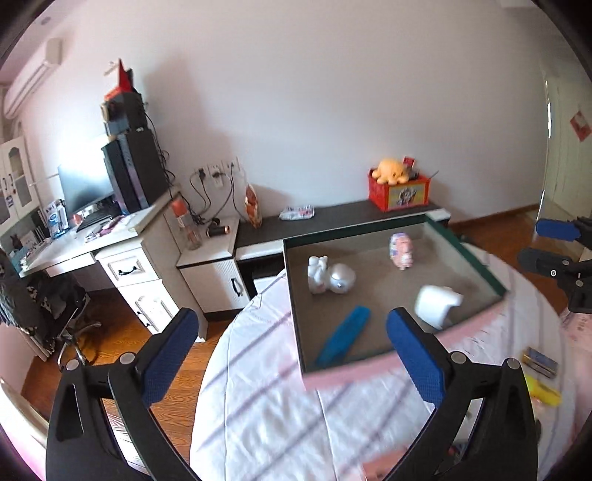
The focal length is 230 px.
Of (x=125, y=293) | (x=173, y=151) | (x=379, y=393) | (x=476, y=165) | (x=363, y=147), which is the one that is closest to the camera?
(x=379, y=393)

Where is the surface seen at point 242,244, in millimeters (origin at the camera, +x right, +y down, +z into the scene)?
(-243, 3, 1135)

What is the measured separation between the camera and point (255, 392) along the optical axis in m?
0.221

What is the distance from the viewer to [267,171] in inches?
48.24

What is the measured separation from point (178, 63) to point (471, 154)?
206.9 centimetres

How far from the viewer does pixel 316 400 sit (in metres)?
0.205

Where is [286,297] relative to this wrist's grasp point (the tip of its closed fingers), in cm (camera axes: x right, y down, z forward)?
(-0.6, 4.8, 21.8)

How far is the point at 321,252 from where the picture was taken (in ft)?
1.305

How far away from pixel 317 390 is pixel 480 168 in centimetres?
204.3

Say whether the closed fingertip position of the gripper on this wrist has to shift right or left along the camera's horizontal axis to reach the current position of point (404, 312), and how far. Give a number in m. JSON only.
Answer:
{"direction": "right", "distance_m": 0.055}

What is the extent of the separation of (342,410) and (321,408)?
0.023 metres

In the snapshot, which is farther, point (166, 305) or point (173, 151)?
point (173, 151)

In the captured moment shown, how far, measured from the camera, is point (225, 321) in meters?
1.234

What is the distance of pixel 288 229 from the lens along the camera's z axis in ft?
3.868

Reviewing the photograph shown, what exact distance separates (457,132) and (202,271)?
6.153 feet

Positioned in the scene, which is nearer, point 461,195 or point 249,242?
point 249,242

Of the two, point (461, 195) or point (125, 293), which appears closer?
point (125, 293)

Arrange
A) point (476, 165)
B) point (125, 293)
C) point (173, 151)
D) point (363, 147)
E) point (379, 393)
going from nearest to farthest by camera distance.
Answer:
point (379, 393)
point (125, 293)
point (173, 151)
point (363, 147)
point (476, 165)

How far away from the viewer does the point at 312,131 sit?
1.134 meters

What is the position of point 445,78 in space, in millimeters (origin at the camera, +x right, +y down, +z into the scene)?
(1049, -1124, 960)

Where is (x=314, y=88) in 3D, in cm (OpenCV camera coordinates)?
(12.6, -82.7, 101.1)

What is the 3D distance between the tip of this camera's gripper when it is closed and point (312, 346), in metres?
0.162

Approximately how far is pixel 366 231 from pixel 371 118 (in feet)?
3.490

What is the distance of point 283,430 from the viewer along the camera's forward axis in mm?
177

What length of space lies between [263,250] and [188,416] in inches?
35.23

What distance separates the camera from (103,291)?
1.556 metres

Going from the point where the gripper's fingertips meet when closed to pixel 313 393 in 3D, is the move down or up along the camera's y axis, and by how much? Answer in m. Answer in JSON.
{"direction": "down", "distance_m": 0.131}
